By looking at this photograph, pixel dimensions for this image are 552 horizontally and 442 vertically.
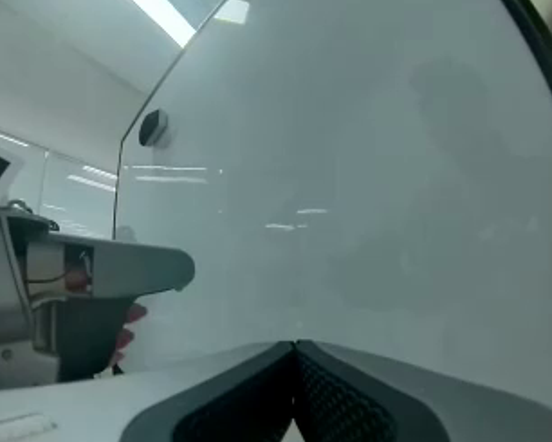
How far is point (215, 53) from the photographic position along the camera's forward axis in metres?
0.471

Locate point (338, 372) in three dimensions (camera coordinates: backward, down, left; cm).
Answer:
(-7.9, 4.8, -1.9)

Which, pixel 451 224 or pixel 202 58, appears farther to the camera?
pixel 202 58

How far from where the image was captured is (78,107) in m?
2.160

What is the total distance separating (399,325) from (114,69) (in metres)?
3.077

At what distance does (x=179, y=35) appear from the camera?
1562 mm

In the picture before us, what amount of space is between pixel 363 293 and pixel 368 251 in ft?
0.121

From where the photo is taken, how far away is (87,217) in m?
2.420

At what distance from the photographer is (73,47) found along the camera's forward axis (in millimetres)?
1932

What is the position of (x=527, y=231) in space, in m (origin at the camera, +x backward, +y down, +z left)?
(-0.139, 0.009, -0.165)

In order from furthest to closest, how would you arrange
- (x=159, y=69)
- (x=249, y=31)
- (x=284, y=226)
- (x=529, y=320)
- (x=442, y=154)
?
(x=159, y=69) > (x=249, y=31) > (x=284, y=226) > (x=442, y=154) > (x=529, y=320)

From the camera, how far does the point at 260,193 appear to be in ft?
1.106

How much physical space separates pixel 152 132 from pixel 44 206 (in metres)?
2.295

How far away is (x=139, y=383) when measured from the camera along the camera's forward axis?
0.067 metres

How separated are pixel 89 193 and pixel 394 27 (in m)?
2.945

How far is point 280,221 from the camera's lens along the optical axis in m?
0.309

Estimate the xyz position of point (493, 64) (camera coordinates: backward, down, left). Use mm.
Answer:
(-152, -118, -164)

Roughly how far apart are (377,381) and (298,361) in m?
0.036

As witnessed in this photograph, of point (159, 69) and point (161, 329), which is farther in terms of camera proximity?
point (159, 69)

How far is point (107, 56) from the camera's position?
2090 mm

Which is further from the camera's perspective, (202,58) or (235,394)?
(202,58)

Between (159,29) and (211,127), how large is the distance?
87.06 inches

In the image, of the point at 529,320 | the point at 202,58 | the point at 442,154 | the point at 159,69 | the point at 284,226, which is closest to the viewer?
the point at 529,320
